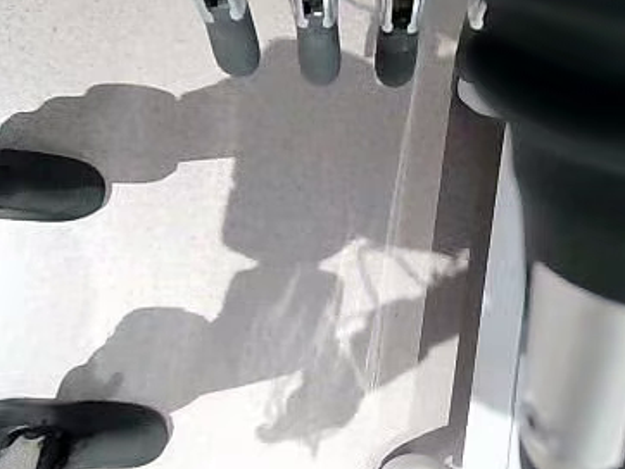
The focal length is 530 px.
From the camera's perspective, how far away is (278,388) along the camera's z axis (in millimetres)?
695

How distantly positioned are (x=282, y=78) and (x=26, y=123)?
0.285 m

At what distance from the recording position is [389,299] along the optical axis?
729 millimetres

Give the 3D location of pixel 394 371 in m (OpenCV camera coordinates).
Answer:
(0.117, 0.193, 0.743)

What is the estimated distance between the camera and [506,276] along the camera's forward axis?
585mm

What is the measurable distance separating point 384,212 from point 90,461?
0.446m

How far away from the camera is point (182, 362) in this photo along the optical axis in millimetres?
656

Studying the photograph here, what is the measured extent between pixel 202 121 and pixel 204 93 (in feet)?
0.107

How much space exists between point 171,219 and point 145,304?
104 millimetres

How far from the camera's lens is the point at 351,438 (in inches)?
28.92

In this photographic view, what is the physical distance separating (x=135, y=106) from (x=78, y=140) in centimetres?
7.2

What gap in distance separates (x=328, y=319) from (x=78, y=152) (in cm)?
36.2

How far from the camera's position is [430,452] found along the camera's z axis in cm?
77.1

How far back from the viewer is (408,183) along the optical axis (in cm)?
71.8

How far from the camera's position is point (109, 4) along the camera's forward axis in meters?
0.592

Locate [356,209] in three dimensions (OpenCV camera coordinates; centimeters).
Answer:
(6.0, -3.5, 70.1)

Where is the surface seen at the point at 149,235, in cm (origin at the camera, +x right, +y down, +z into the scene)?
(-18.9, 0.0, 63.1)

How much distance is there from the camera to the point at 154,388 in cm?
64.9
